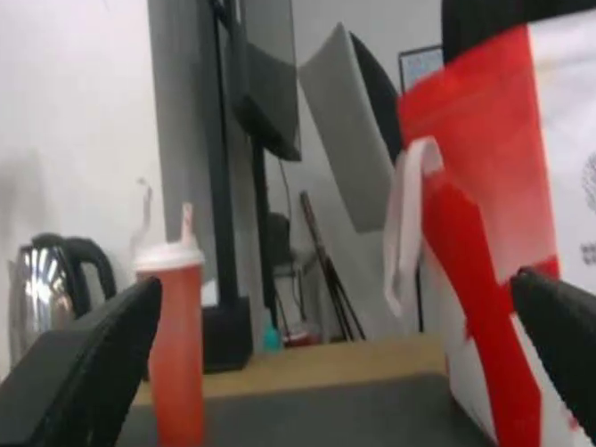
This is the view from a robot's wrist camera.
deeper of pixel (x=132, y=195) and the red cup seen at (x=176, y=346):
Pixel (x=132, y=195)
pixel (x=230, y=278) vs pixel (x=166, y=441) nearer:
Pixel (x=166, y=441)
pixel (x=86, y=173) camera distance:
0.964 m
